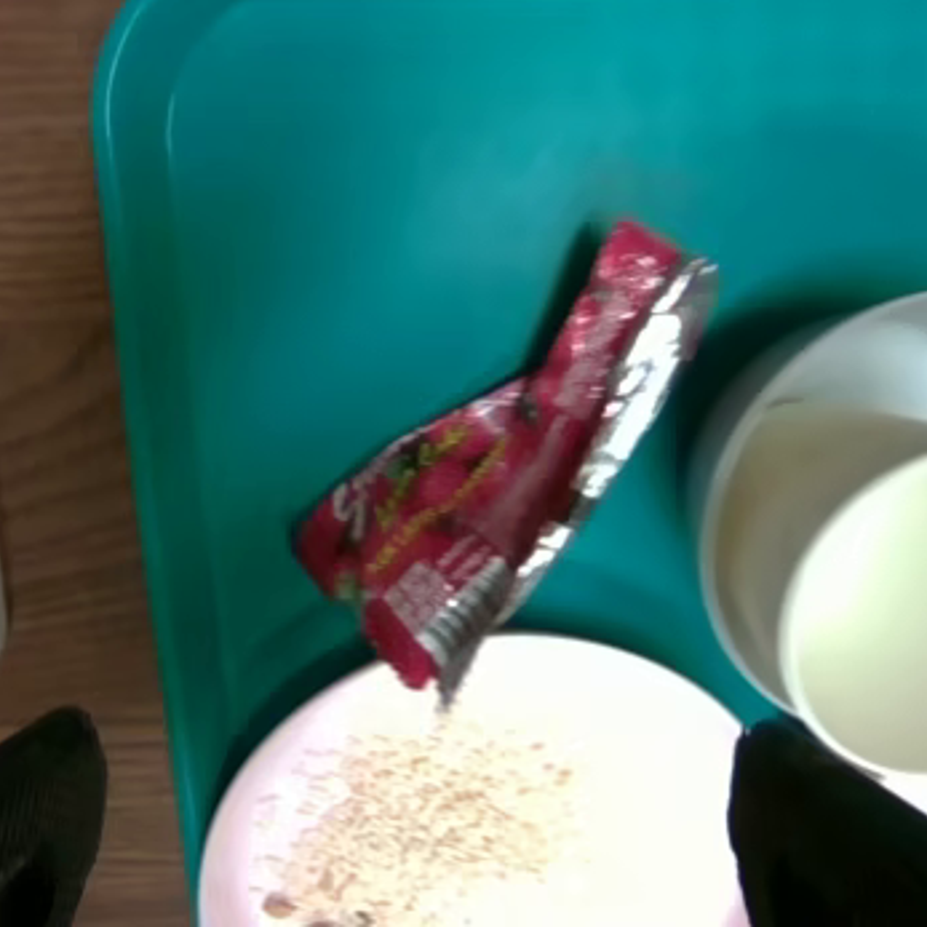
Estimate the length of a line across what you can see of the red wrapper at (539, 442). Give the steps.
Real size ≈ 13.2 cm
Opposite edges: (363, 619), (712, 270)
Size in the image = √((712 - 363)² + (619 - 270)²) = 494 px
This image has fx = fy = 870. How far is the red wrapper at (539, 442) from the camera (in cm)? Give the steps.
Depth = focal length × real size / size in the image = 870 × 13.2 / 494 = 23.2 cm
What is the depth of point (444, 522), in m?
0.238
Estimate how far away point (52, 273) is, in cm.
23.7
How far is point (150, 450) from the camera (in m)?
0.235
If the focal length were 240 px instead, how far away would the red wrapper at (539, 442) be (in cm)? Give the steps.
Depth = focal length × real size / size in the image = 240 × 13.2 / 494 = 6.4 cm
